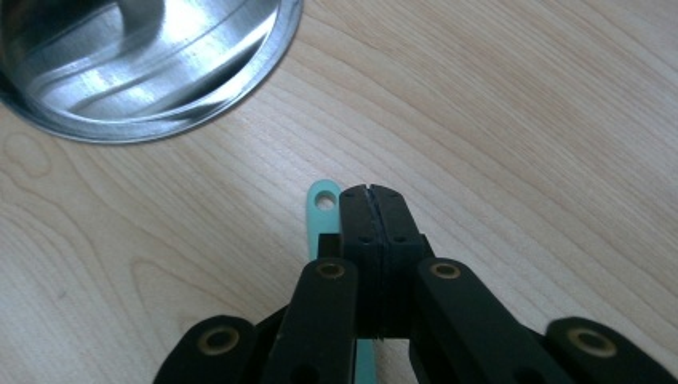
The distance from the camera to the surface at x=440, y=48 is 154 mm.
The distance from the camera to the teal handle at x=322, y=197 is 137 mm.
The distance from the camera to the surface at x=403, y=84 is 149 mm.
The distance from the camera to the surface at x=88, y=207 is 134 mm.
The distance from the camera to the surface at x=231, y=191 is 136 mm.
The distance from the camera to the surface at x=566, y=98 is 148 mm.
